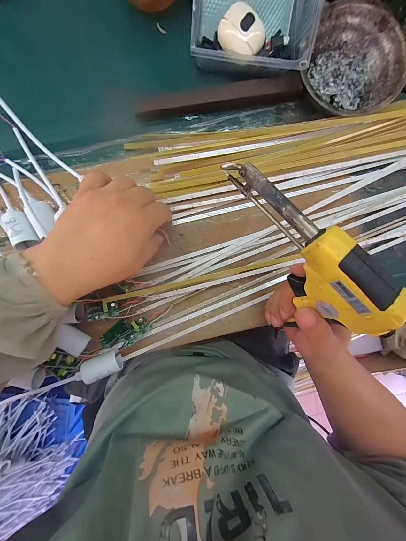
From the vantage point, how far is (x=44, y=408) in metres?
0.57

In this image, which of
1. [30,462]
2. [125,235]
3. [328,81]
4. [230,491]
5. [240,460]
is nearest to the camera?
[125,235]

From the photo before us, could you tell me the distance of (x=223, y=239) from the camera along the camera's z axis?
0.943 ft

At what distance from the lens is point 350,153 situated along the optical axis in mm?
270

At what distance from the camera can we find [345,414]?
29.5 centimetres

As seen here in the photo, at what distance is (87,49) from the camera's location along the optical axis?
0.943ft

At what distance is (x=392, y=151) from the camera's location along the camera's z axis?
27.7 centimetres

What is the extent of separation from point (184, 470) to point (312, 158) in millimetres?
368

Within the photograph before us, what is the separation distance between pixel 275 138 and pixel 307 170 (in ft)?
0.20

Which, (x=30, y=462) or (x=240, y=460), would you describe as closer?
(x=240, y=460)

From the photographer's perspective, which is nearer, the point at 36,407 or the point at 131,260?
the point at 131,260

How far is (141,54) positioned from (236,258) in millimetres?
337

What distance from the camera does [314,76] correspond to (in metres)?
0.27

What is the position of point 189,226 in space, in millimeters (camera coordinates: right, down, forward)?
(-19, -60, 283)

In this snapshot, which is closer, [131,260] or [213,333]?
[131,260]

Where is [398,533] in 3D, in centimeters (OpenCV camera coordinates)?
(16.0, 21.6, 17.8)

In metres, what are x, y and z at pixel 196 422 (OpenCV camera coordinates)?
(-0.008, 0.188, 0.260)

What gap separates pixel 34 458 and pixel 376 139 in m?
0.96

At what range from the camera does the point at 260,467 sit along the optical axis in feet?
0.74

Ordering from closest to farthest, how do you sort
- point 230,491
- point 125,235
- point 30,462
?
1. point 125,235
2. point 230,491
3. point 30,462

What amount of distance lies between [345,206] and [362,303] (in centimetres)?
19.3

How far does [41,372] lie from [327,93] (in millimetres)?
511

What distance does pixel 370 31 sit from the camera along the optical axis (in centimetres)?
25.8
